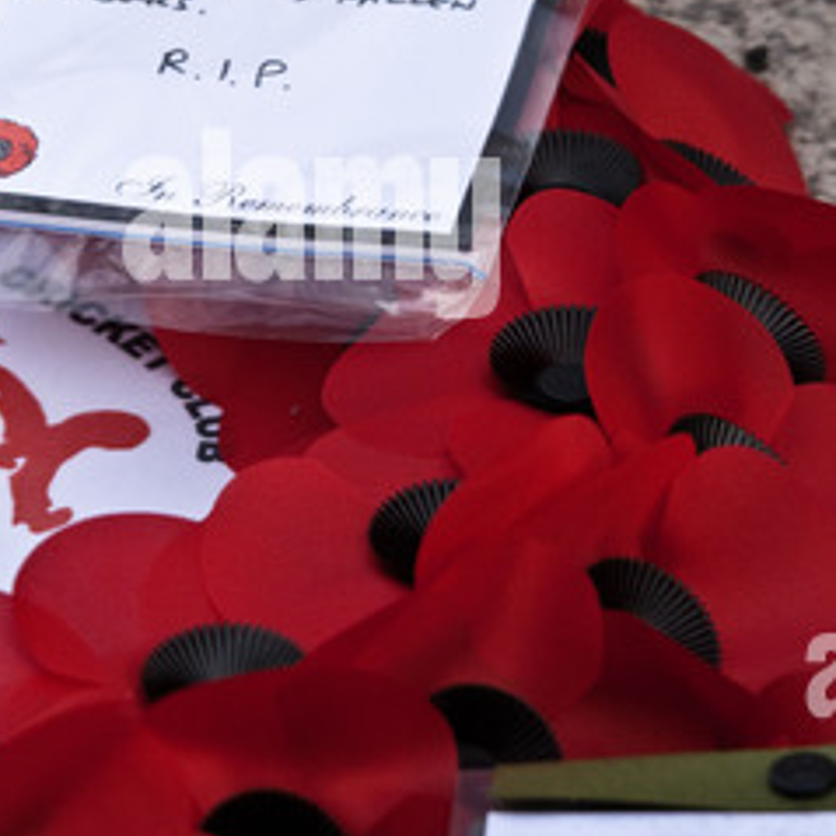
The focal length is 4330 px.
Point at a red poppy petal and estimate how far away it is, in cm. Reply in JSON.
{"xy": [309, 739], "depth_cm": 60.0}
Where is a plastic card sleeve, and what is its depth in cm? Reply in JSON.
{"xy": [225, 68], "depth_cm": 71.6}
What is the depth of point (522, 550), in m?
0.614
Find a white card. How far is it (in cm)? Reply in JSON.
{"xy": [229, 68], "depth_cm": 71.6}
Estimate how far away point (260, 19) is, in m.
0.726
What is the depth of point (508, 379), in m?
0.667
